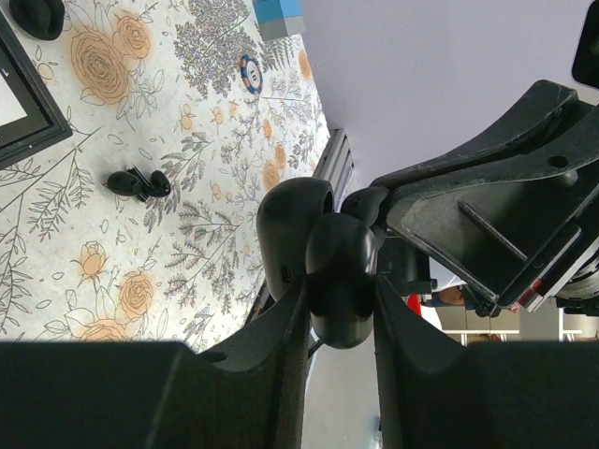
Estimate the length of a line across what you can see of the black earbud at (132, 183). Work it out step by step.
Actual size ≈ 4.1 cm
Edge pixels: (108, 180), (170, 188)
Size in pixels = sqrt((170 - 108)^2 + (188 - 180)^2) = 63 px
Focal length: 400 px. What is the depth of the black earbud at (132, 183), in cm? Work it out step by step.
Distance from the camera = focal length * actual size / size in pixels = 400 * 4.1 / 63 = 26.0 cm
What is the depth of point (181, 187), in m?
0.30
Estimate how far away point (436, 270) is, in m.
0.45
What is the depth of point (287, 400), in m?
0.08
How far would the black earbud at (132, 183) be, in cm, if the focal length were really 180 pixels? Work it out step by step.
Distance from the camera = focal length * actual size / size in pixels = 180 * 4.1 / 63 = 11.7 cm
